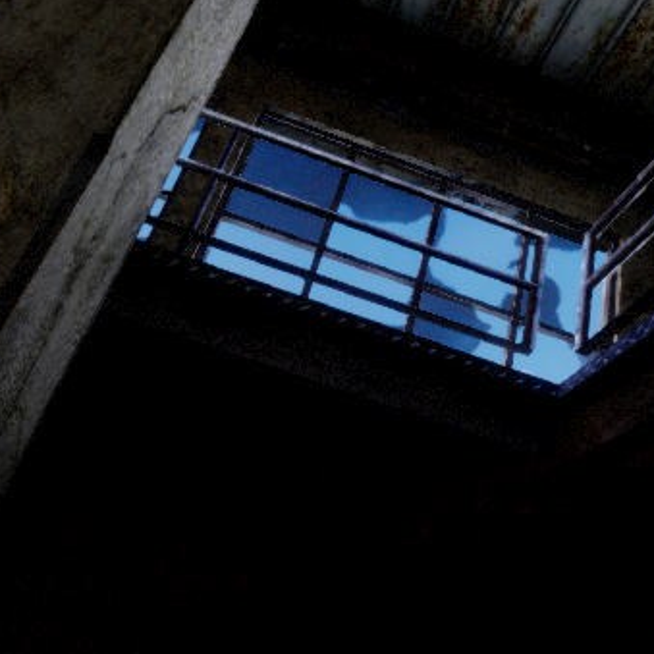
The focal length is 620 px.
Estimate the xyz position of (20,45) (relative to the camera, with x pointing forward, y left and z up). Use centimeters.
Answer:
(164, 76, 69)

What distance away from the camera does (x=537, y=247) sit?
2.50 metres

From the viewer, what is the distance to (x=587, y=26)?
6.63m

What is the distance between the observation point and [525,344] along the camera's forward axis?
7.39ft

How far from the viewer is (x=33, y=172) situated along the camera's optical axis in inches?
57.6

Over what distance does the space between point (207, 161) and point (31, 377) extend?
4391mm

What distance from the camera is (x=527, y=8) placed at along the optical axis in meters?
6.66

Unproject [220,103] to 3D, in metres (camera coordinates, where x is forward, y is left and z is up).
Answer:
(5.97, 0.97, 2.00)

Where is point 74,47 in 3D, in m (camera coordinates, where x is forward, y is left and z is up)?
(1.68, 0.64, 0.70)

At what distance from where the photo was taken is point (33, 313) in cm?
141

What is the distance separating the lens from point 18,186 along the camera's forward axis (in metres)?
1.44

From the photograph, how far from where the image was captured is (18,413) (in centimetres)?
148

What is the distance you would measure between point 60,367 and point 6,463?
29 cm

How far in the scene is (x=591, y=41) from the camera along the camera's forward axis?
6739 millimetres
